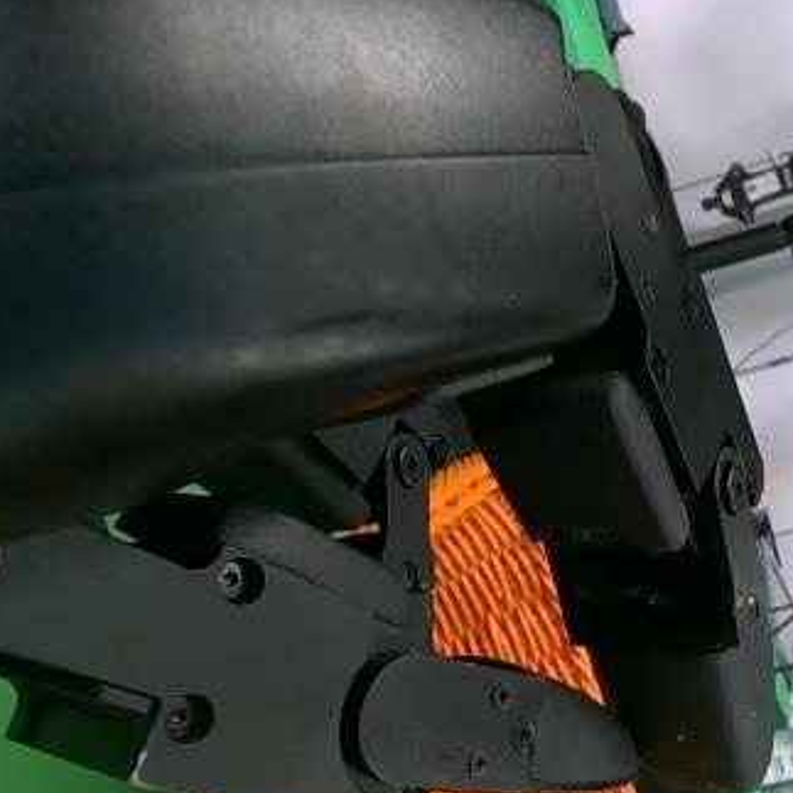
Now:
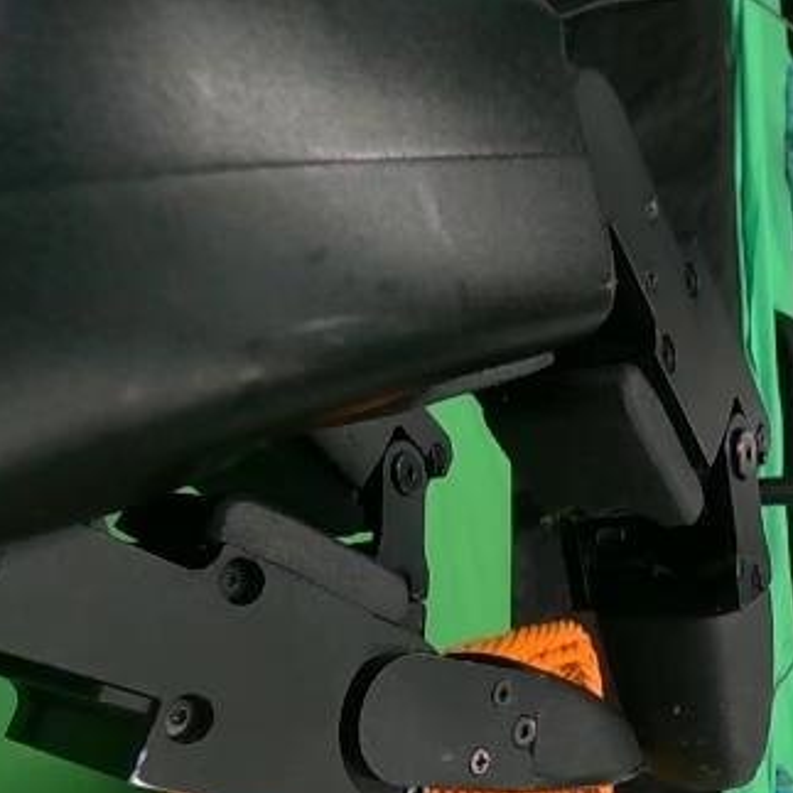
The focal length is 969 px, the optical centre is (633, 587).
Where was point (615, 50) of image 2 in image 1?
out of view
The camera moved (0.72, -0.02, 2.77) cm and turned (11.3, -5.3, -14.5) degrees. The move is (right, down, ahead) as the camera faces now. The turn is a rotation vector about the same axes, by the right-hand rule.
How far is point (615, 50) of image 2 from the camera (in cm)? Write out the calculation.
In image 1: out of view, so can't triangulate
Estimated depth ≈ 92.9 cm
